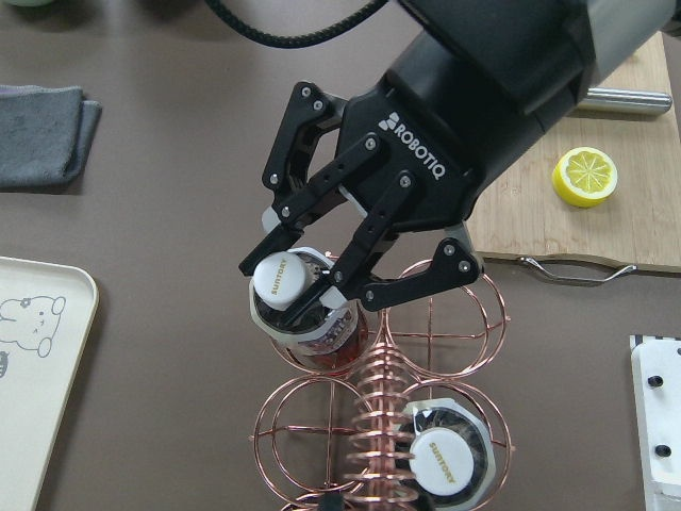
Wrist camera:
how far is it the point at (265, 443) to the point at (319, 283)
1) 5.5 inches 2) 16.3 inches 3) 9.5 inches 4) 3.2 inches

3

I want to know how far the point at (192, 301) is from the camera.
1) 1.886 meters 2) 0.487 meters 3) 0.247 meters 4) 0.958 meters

2

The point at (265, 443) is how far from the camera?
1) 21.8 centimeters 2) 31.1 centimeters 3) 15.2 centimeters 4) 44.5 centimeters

4

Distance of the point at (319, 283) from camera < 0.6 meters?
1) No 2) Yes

2

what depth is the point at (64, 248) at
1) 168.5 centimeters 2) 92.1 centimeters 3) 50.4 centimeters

3

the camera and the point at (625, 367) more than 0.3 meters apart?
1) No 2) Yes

2

